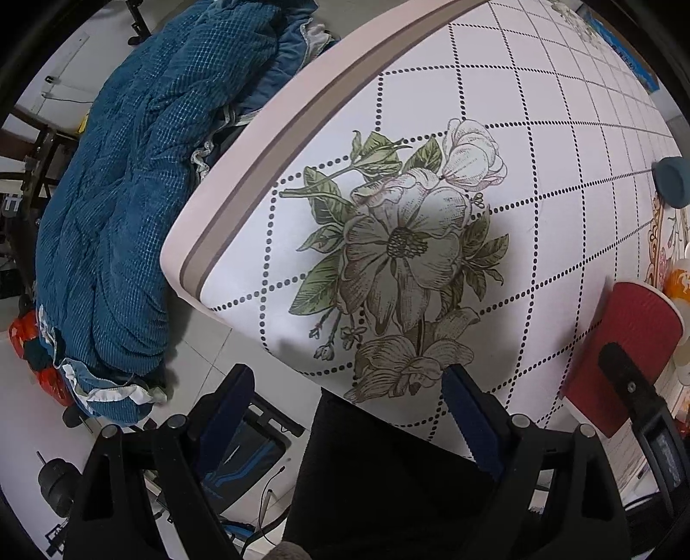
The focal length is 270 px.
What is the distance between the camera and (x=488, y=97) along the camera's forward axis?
134 millimetres

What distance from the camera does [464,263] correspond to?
14.8 cm

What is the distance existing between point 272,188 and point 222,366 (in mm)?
949

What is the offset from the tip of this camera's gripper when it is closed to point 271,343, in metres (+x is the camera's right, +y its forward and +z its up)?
(-0.046, 0.025, 0.004)

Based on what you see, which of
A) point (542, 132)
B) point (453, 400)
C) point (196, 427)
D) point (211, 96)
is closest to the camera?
point (196, 427)

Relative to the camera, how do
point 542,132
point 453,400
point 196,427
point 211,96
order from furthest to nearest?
1. point 211,96
2. point 542,132
3. point 453,400
4. point 196,427

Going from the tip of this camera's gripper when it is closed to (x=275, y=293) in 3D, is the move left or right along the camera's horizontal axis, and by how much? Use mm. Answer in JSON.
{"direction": "left", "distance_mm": 42}

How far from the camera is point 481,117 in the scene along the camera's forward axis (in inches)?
5.37

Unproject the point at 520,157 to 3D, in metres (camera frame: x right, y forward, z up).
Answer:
(0.122, 0.139, 0.095)

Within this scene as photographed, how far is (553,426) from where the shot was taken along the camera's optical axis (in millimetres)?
161

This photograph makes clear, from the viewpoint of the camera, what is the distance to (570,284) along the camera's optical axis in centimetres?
14.7

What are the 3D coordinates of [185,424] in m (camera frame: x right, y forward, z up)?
(-0.050, 0.063, -0.041)

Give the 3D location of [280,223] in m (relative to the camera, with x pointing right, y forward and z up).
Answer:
(-0.039, 0.148, 0.040)

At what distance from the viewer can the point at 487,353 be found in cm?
15.4

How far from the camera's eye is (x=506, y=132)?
13.7 centimetres

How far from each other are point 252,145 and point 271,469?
1.245 meters

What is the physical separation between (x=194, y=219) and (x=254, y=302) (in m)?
0.070

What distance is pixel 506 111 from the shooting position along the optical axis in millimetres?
135

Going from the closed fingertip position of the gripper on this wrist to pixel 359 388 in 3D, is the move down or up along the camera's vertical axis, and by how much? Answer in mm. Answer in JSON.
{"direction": "down", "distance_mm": 25}

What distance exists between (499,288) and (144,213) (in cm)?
74.4

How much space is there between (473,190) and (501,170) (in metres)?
0.029

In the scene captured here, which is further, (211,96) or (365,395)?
(211,96)

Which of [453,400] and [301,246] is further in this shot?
[301,246]

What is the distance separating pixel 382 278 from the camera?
15.0 centimetres

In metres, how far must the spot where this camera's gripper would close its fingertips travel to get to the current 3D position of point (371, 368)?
0.031

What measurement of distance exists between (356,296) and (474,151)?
0.122 metres

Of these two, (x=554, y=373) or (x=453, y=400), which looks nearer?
(x=453, y=400)
